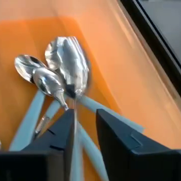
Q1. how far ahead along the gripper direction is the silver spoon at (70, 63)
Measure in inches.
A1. 2.9 inches

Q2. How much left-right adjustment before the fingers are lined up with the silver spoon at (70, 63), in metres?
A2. 0.014 metres left

